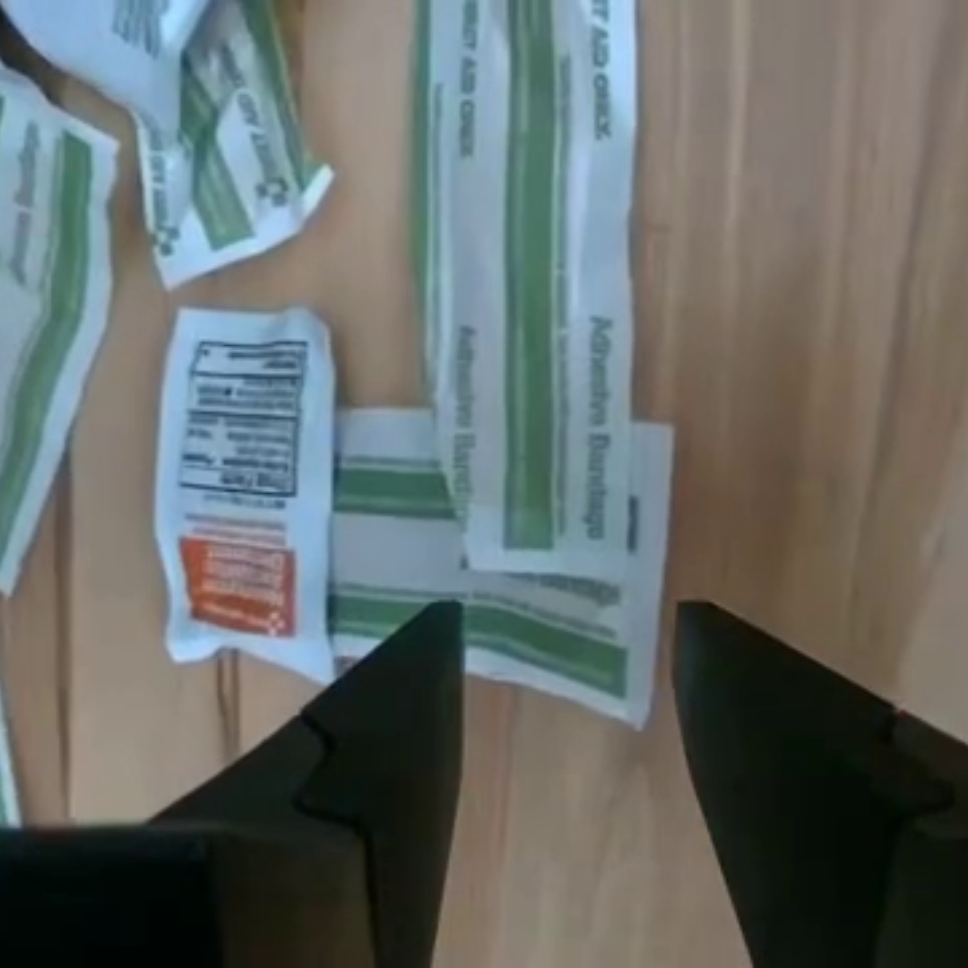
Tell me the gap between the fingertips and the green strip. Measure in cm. I estimate 4.7 centimeters.
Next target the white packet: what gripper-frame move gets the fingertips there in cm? The move is 5.2 centimeters to the left, 0.5 centimeters up and 3.7 centimeters forward.
